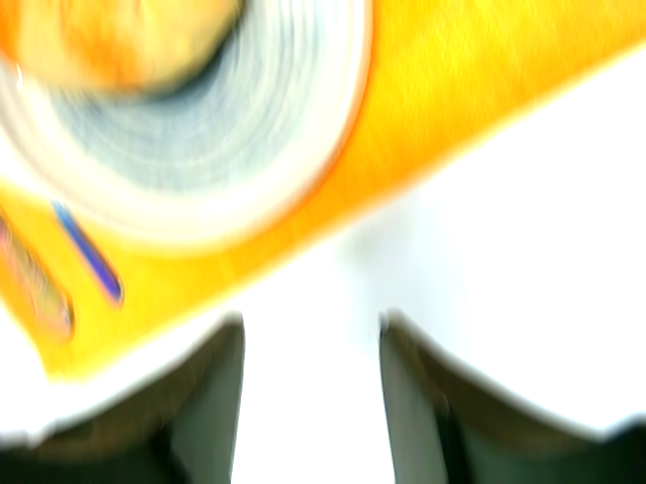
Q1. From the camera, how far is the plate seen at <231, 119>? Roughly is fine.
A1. 0.23m

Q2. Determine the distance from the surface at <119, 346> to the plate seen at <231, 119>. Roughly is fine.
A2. 0.15m

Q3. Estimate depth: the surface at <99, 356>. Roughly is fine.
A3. 0.30m

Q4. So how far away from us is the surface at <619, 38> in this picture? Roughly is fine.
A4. 0.18m

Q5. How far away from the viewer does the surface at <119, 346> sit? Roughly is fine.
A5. 0.29m

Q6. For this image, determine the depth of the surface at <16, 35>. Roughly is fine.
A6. 0.20m

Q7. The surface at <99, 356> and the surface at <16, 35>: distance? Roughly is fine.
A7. 0.18m

